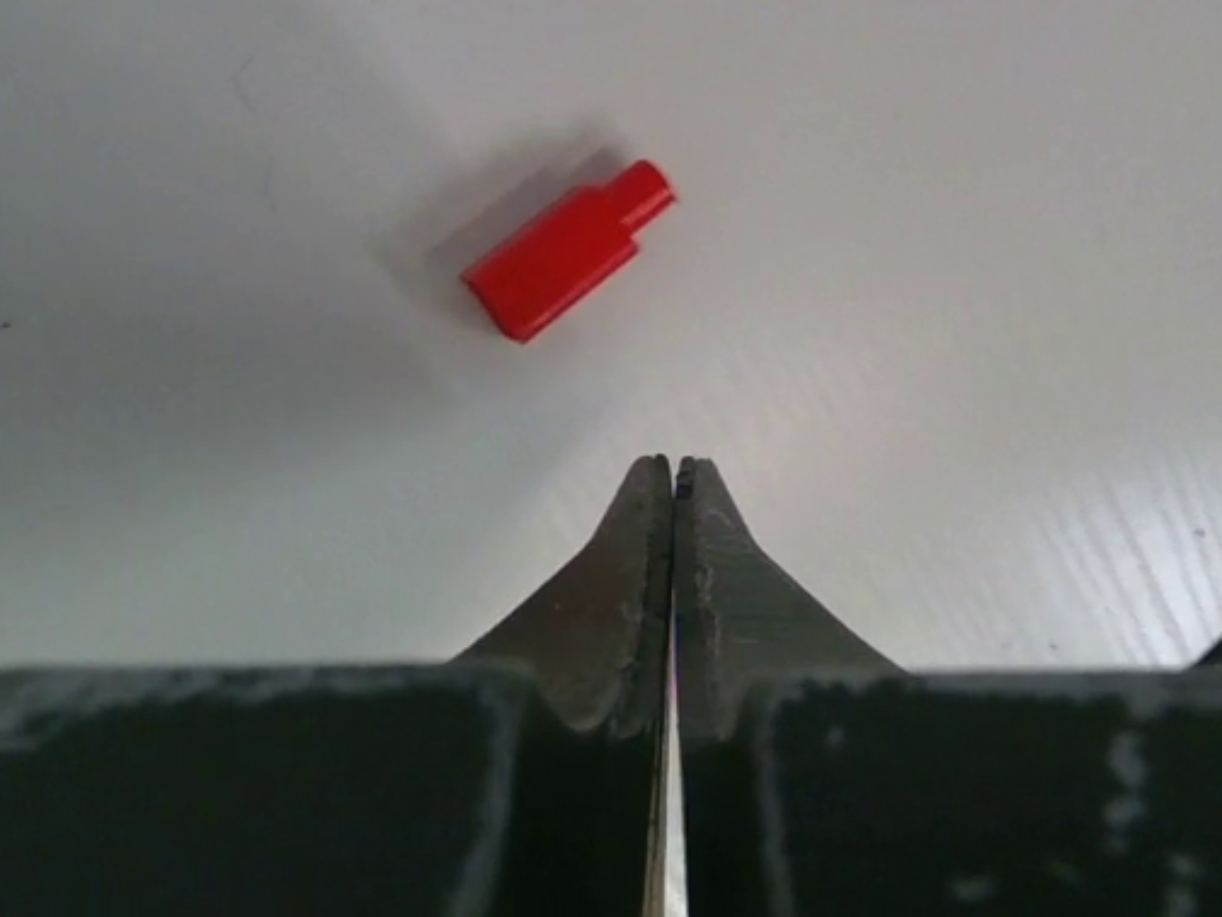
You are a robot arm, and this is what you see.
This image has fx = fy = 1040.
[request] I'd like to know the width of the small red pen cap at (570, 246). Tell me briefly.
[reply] The small red pen cap at (570, 246): about 14 millimeters.
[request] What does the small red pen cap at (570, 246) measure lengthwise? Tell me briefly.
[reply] Roughly 35 millimeters.
